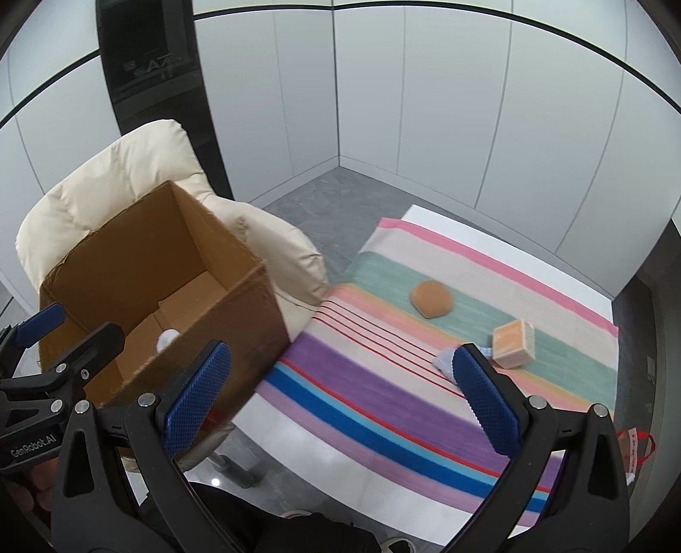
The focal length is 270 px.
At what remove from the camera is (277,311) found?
0.30m

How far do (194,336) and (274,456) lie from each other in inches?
7.22

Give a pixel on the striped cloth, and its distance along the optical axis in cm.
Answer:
(426, 362), 33.7 cm

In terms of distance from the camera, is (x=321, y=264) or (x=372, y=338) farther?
(x=321, y=264)

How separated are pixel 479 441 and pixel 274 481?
0.60 m

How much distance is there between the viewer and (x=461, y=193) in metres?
1.16

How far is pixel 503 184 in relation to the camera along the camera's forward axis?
38.26 inches

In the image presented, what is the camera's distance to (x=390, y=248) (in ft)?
1.57

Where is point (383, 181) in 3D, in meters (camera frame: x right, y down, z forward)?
(0.253, -0.547, 1.462)

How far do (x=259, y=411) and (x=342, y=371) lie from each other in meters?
0.12

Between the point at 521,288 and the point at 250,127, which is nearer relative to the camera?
the point at 521,288

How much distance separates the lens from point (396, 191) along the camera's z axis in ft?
4.60

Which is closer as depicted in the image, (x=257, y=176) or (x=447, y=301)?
(x=447, y=301)

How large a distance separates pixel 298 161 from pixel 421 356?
1303 mm

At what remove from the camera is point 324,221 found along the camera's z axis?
1.26 m

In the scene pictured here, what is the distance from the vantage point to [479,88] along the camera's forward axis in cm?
76.4

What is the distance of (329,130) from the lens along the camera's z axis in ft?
4.54

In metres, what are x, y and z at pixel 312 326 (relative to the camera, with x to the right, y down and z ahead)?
(-0.041, 0.073, 0.380)
